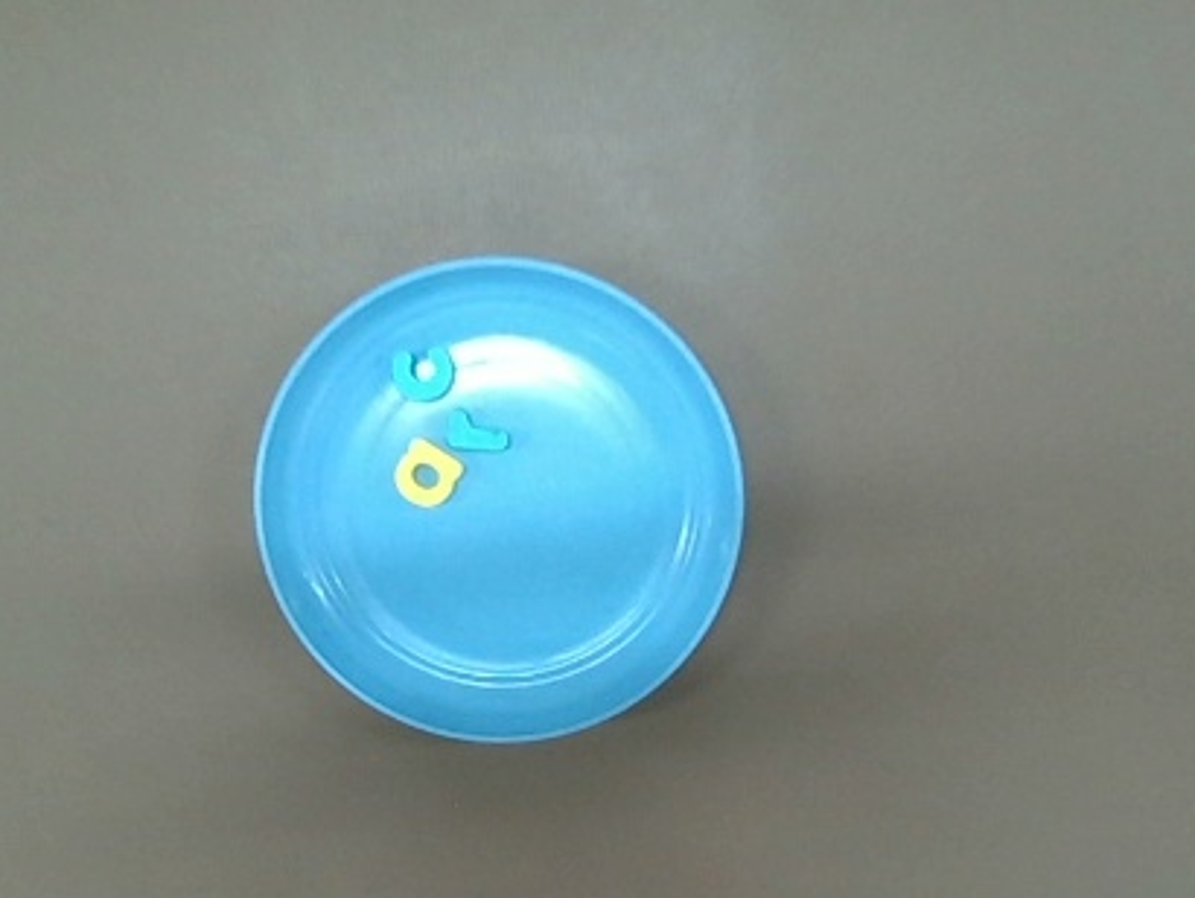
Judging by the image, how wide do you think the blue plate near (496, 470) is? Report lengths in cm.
19.6 cm
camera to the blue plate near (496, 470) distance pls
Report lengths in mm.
472 mm
